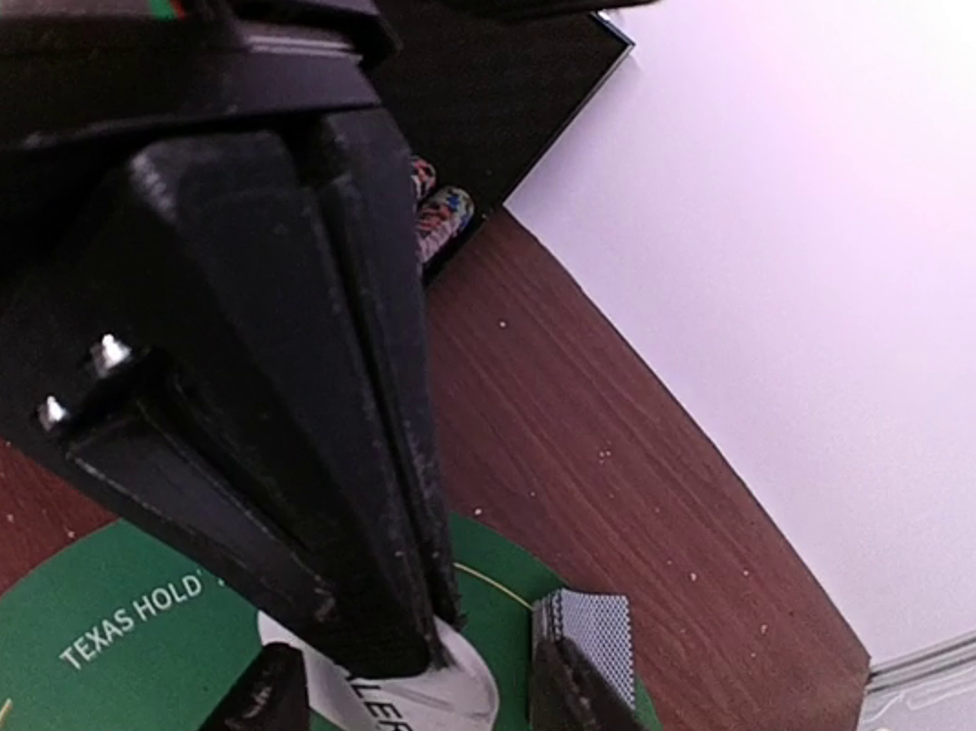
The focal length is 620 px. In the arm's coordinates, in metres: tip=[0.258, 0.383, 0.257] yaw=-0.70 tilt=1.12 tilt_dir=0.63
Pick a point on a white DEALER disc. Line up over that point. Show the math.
White DEALER disc: at (439, 713)
Where the gripper would land: (418, 671)
Gap right in the picture ≈ 0.005 m
Gap up in the picture ≈ -0.008 m
Picture right, in the arm's axes = (cos(yaw), sin(yaw)) = (cos(-0.70), sin(-0.70)) = (0.765, -0.644)
Picture up, in the arm's axes = (-sin(yaw), cos(yaw)) = (0.644, 0.765)
Move = gap right × picture right + gap up × picture up = 0.005 × (0.765, -0.644) + (-0.008) × (0.644, 0.765) = (-0.001, -0.009) m
Target = tip + move = (0.258, 0.383) + (-0.001, -0.009) = (0.257, 0.374) m
Distance to move = √((-0.001)² + (-0.009)²) = 0.009 m
Lined up before the move (within 0.02 m)? 0.009 < 0.02, so yes
